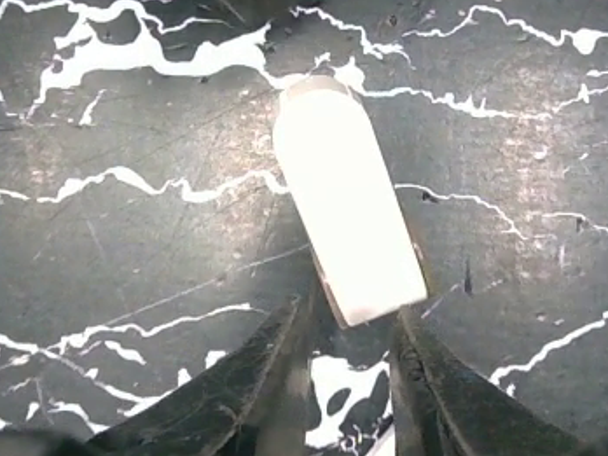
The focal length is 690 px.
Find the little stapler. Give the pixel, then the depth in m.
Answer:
[348,203], 0.158 m

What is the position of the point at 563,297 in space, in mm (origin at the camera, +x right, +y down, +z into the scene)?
(76, 21, 196)

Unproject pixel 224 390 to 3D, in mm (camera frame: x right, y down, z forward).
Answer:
(-11, 22, 94)

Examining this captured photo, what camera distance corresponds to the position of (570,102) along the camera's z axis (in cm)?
19.2

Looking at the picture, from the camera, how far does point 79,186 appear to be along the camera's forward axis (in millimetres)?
199

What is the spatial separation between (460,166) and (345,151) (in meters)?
0.056

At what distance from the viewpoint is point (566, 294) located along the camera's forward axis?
0.196 metres

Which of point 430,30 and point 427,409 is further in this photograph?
point 430,30

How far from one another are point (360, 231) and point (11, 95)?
0.358 feet

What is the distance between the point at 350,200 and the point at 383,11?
0.217 ft

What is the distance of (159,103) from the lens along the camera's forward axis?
197 mm

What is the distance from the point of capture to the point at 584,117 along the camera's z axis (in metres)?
0.192

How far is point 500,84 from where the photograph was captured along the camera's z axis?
193mm

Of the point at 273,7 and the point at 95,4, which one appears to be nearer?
the point at 273,7

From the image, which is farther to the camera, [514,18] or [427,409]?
[514,18]

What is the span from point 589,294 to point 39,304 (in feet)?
0.524

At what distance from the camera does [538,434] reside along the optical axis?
0.077 metres

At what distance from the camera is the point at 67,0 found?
0.195 m
